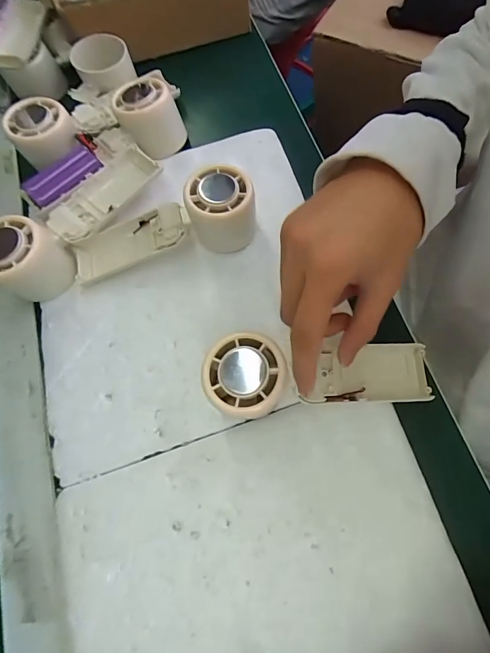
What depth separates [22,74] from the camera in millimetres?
398

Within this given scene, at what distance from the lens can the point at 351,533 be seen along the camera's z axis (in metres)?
0.270

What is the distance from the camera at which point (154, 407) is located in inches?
12.46

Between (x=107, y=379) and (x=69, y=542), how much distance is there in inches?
4.30

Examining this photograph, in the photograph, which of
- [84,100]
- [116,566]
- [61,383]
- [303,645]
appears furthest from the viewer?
[84,100]

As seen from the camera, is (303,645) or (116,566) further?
(116,566)

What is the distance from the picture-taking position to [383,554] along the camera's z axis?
261mm

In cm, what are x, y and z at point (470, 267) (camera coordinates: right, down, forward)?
(18.0, -4.7, 28.1)

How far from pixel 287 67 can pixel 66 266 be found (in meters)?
0.942

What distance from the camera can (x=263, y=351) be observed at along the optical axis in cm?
26.3

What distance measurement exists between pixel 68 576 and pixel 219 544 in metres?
0.102

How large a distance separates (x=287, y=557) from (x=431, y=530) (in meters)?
0.098

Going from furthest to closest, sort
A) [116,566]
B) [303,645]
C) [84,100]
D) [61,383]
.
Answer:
[84,100] → [61,383] → [116,566] → [303,645]

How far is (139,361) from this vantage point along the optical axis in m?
0.329

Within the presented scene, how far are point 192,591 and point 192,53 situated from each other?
1.708 feet

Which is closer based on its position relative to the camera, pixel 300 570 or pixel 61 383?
pixel 300 570

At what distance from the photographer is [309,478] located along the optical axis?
0.286 meters

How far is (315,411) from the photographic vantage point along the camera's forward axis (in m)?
0.293

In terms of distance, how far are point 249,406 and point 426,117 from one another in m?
0.219

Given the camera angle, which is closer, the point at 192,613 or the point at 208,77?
the point at 192,613

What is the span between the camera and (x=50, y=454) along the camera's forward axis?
0.324 meters

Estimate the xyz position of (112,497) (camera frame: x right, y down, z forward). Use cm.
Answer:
(-8.9, 11.7, 30.1)

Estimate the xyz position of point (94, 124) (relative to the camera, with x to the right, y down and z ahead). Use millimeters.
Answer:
(-145, -201, 383)
